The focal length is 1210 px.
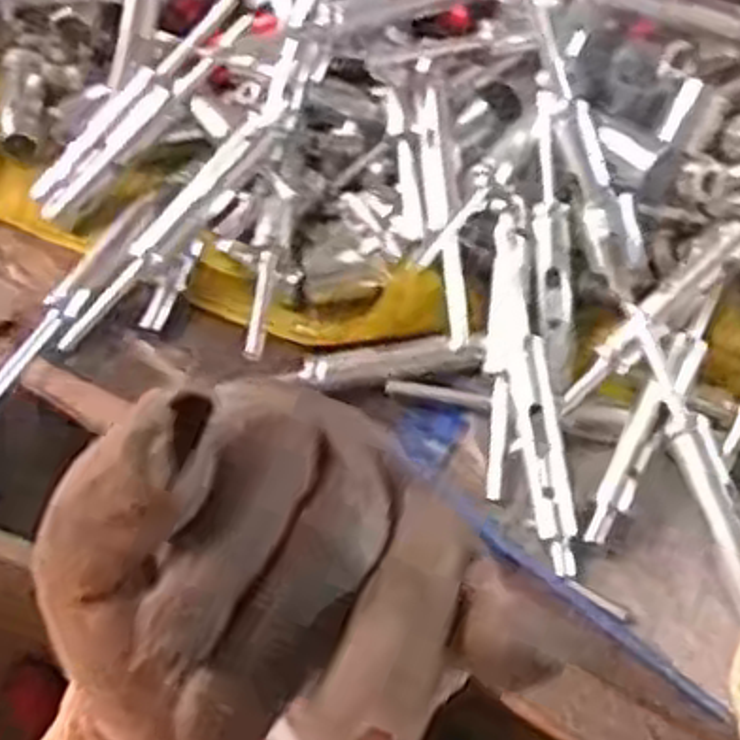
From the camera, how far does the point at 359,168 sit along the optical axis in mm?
623

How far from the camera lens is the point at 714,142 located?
574 mm

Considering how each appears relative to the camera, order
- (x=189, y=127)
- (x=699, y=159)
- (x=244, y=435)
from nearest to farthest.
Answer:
(x=244, y=435) → (x=699, y=159) → (x=189, y=127)

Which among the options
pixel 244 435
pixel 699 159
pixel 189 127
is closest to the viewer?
pixel 244 435

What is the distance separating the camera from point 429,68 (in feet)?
1.954

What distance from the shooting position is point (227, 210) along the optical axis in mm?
611

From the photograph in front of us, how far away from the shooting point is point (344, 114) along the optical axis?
0.636 m

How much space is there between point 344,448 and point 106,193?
40.0 centimetres

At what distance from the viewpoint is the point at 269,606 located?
232 millimetres

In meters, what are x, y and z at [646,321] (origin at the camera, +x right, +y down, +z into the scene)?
(0.121, -0.021, 0.521)

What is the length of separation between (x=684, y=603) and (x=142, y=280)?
0.288 m

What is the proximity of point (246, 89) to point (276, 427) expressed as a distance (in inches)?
17.13

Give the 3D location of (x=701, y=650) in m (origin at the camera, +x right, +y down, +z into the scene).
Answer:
(0.132, 0.111, 0.474)

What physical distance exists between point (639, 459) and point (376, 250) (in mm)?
157

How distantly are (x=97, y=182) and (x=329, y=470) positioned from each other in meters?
0.411

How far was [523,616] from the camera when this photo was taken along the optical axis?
0.487 metres

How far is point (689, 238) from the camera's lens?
0.577 meters

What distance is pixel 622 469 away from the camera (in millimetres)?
501

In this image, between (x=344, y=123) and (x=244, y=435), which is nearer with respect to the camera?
(x=244, y=435)

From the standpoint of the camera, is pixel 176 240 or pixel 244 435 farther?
pixel 176 240

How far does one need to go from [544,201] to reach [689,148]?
76 millimetres

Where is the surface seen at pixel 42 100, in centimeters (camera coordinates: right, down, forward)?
(-17.8, -14.7, 67.1)

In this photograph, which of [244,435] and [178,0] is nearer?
[244,435]
